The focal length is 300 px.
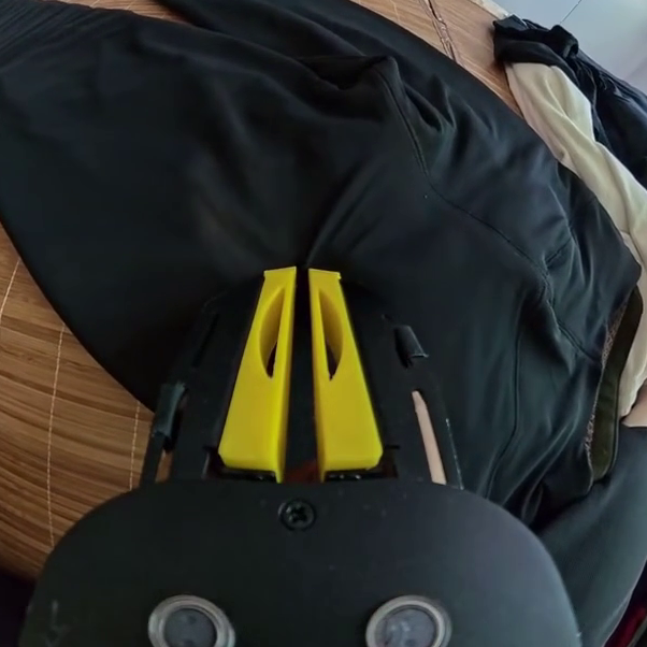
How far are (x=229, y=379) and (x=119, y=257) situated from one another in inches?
4.69

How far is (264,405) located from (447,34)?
1.853 ft

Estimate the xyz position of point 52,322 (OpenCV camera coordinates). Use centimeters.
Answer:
(-15.7, 0.4, 13.1)

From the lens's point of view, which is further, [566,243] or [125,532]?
[566,243]

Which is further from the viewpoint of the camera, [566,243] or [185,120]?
[566,243]

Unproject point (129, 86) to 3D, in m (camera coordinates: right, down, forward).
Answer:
(-0.144, -0.172, 0.148)

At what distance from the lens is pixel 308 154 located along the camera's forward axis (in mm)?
176

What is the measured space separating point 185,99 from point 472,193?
0.745 feet

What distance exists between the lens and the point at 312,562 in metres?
0.042

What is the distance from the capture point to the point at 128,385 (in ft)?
0.460

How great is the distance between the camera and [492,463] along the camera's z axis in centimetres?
18.4

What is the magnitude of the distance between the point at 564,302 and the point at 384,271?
0.602ft

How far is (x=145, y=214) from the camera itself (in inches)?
5.76

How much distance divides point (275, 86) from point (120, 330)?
7.75 inches

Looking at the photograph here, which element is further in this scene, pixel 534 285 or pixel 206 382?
pixel 534 285

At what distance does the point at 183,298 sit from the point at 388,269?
0.120m

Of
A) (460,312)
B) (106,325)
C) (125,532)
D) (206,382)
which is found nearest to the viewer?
(125,532)

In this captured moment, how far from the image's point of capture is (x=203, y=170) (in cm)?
15.8

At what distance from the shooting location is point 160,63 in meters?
0.155

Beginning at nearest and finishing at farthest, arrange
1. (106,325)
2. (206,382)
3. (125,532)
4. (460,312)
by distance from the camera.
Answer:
(125,532), (206,382), (106,325), (460,312)

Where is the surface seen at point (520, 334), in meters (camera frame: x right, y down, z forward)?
(0.148, 0.011, 0.199)

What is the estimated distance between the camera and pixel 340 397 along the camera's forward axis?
2.97 inches

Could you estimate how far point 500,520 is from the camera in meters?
0.047
